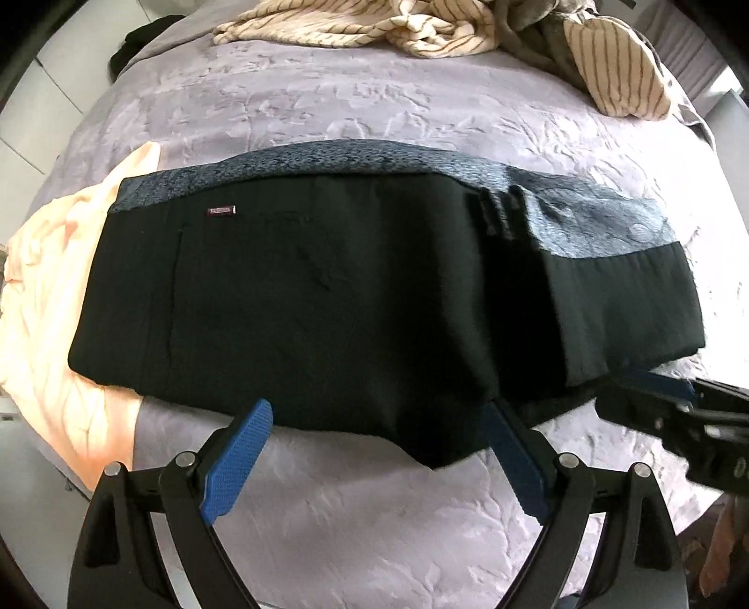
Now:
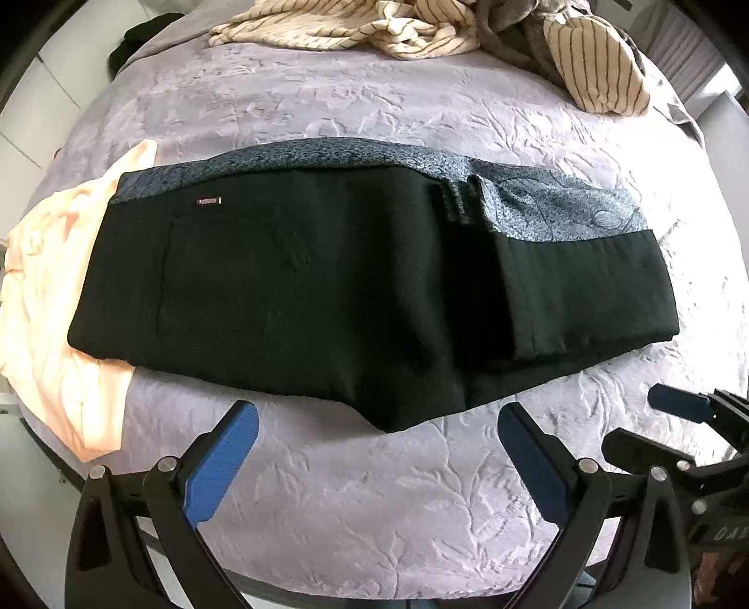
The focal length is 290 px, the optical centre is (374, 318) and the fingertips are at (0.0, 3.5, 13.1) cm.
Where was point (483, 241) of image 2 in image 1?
[529, 259]
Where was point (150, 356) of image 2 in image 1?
[160, 382]
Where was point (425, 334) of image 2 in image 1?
[470, 359]
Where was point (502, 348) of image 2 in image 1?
[552, 375]
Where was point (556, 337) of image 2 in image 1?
[600, 359]
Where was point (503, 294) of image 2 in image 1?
[554, 318]
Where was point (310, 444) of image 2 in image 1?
[344, 480]
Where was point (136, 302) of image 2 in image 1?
[142, 321]
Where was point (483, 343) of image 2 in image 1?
[530, 368]
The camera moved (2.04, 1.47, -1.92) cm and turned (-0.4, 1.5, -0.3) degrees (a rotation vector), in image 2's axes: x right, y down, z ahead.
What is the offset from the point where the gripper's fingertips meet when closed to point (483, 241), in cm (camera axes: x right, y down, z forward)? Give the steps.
Match in image 1: (529, 259)
Lens distortion: too large to triangulate
Depth ≈ 18.5 cm
Right of the camera ≈ 7.6 cm
Down from the camera ≈ -5.3 cm
Offset = (right, down, depth) - fingertips = (7.6, -5.3, 18.5) - (0.0, 3.5, 13.1) = (7.6, -8.8, 5.4) cm
Between the fingers? no
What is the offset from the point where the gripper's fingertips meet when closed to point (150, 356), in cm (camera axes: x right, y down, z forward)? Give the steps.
Match in image 1: (160, 382)
Lens distortion: too large to triangulate
Depth ≈ 18.3 cm
Right of the camera ≈ -18.3 cm
Down from the camera ≈ 3.2 cm
Offset = (right, down, depth) - fingertips = (-18.3, 3.2, 18.3) - (0.0, 3.5, 13.1) = (-18.3, -0.3, 5.2) cm
Between the fingers? no
